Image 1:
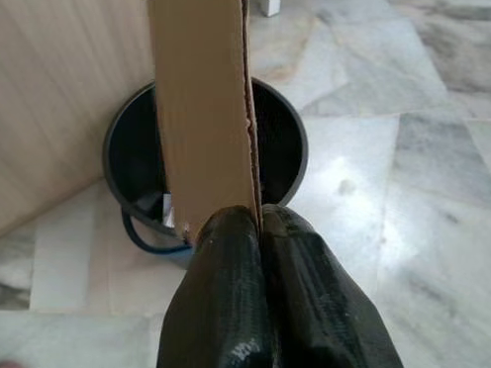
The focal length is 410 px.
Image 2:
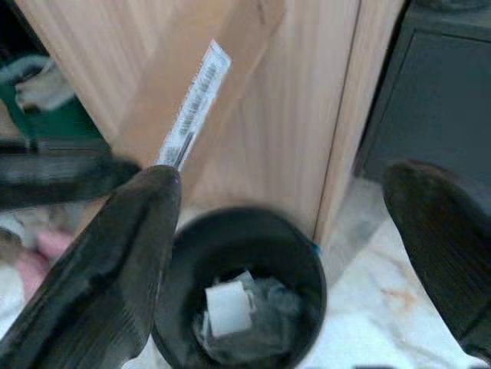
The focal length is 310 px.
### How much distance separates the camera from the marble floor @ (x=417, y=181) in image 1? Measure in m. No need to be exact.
approximately 0.87 m

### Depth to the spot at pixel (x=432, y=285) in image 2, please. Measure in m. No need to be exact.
approximately 0.08 m

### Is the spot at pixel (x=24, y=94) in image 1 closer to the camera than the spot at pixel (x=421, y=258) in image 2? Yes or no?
no

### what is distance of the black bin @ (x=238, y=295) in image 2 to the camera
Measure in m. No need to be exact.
approximately 0.67 m

